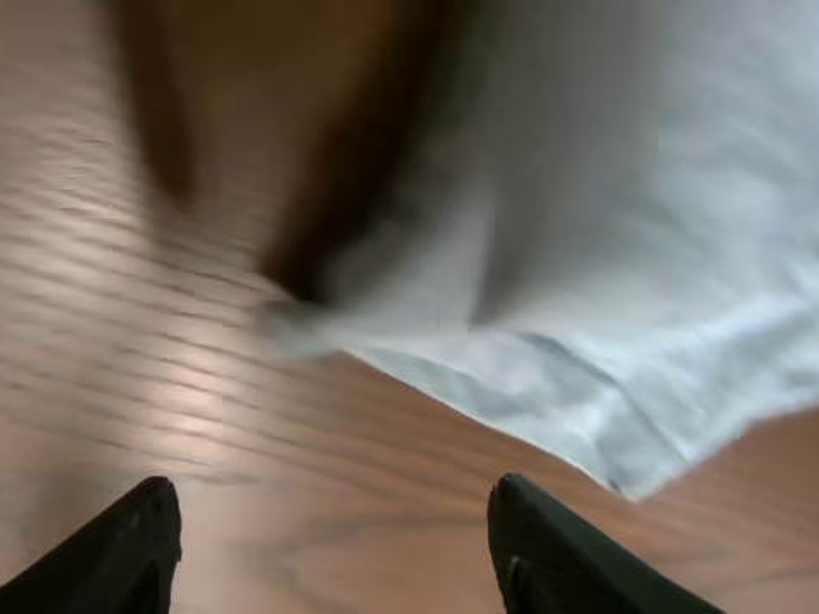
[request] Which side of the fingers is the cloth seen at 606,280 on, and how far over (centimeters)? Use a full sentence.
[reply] The left/right gap between the gripper fingers and the cloth seen at 606,280 measures 7.7 centimeters to the right.
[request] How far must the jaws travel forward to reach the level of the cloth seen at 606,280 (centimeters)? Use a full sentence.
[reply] Looking down the gripper's axis, the fingertips are behind the cloth seen at 606,280 by 7.3 centimeters.
